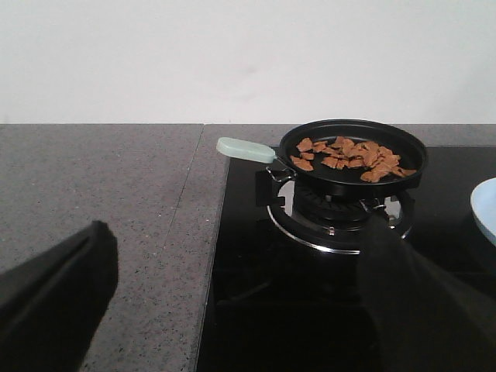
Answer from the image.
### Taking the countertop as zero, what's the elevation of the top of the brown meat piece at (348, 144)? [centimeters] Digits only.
7.4

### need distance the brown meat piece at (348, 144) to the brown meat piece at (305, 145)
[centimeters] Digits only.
5.3

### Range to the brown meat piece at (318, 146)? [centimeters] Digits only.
49.2

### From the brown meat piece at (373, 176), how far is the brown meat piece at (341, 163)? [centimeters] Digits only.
4.2

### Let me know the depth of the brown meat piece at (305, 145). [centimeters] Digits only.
49.4

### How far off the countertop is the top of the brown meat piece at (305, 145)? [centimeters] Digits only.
7.0

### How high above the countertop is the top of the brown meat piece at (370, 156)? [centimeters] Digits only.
7.9

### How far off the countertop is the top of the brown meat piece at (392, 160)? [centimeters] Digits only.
7.6

